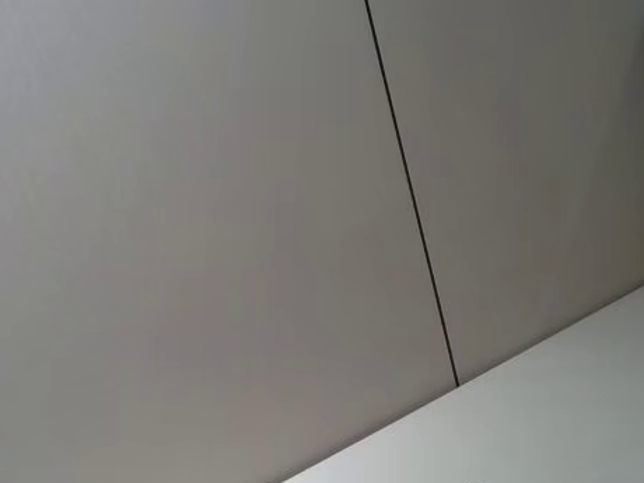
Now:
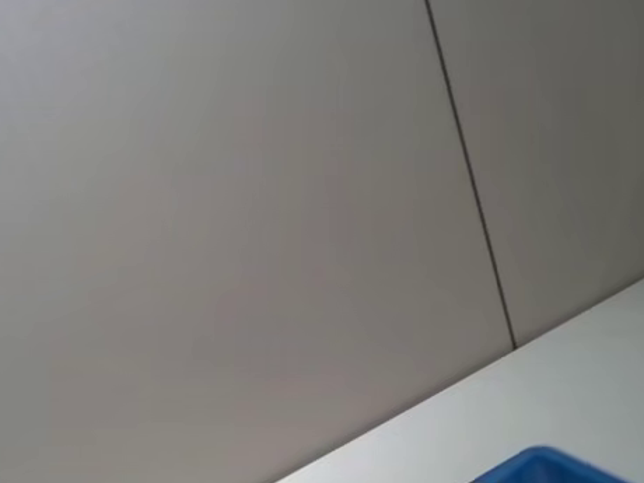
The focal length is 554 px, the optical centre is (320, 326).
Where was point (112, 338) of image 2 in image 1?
[29, 370]
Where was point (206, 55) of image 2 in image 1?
[144, 77]
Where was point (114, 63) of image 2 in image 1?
[42, 79]
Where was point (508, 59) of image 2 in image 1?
[456, 99]
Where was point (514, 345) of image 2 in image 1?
[457, 382]
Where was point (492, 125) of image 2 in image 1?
[438, 162]
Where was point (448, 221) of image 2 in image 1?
[392, 257]
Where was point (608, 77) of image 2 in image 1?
[552, 122]
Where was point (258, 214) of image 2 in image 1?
[194, 244]
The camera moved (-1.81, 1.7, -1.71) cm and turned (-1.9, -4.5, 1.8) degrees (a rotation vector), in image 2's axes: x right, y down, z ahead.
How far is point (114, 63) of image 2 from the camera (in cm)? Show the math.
In image 1: (42, 79)
Lens distortion: small
Corrected for the turn = (42, 79) rotated by (1.9, 4.5, -1.8) degrees = (83, 74)
Shift in x = 83 - 114 = -31 px
Pixels from centre = 83 - 320 = -237 px
Depth = (focal length · move right - pixels from centre · move ahead) / shift = (554 · (-1.81) - (-237) · (-1.71)) / (-31) = (-1002.74 - 405.27) / (-31) = -1408.01 / (-31) = 45.4 cm
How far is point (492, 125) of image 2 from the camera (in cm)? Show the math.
In image 1: (438, 162)
Lens distortion: small
Corrected for the turn = (438, 162) rotated by (1.9, 4.5, -1.8) degrees = (480, 134)
Shift in x = 480 - 492 = -12 px
Pixels from centre = 480 - 320 = 160 px
Depth = (focal length · move right - pixels from centre · move ahead) / shift = (554 · (-1.81) - 160 · (-1.71)) / (-12) = (-1002.74 - (-273.6)) / (-12) = -729.14 / (-12) = 60.8 cm
